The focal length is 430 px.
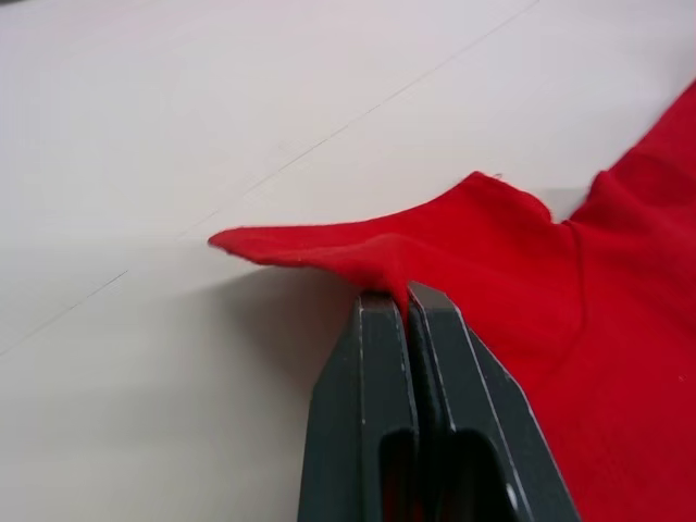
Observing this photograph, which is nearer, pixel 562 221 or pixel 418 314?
pixel 418 314

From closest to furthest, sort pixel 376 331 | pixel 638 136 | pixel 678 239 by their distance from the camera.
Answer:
pixel 376 331
pixel 678 239
pixel 638 136

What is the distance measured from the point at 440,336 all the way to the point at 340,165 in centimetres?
14.3

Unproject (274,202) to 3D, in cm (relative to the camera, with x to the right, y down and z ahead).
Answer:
(-3.1, -2.4, 18.1)

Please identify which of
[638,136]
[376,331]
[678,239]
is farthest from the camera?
[638,136]

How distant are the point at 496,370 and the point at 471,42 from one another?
0.275 m

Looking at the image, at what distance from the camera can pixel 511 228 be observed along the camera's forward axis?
154 mm

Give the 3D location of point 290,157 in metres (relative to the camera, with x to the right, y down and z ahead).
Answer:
(-0.027, -0.048, 0.201)

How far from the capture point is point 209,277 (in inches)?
6.01

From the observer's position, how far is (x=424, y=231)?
15.4cm

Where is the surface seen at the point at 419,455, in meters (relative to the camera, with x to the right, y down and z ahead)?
(0.010, 0.027, 0.060)

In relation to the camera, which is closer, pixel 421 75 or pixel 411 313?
pixel 411 313

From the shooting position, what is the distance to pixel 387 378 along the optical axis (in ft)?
0.197

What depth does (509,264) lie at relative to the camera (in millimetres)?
146

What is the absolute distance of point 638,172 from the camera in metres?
0.182

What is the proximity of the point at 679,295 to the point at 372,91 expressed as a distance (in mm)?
174

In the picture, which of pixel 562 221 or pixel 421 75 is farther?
pixel 421 75

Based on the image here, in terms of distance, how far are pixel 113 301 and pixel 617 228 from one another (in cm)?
18.1

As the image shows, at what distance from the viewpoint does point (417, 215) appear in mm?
159

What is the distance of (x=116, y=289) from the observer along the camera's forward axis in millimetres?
150

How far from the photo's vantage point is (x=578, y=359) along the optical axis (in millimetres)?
117

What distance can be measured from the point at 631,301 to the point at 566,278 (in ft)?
0.067

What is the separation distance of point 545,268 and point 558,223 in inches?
1.45
